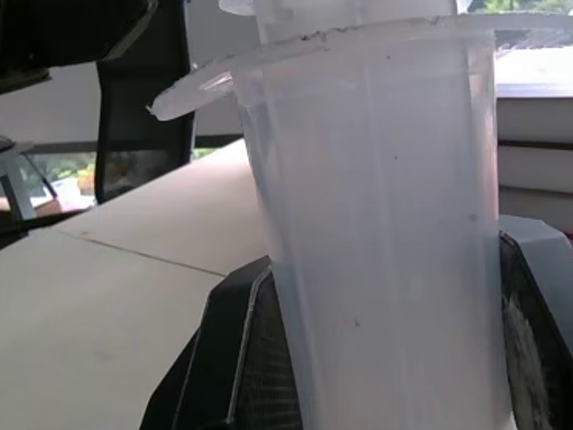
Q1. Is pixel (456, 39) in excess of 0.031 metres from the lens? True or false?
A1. true

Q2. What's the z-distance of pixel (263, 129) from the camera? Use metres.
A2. 0.082

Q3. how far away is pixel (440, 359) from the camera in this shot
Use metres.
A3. 0.083

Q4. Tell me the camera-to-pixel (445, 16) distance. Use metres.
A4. 0.073

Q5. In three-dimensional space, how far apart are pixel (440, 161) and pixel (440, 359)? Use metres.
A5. 0.028

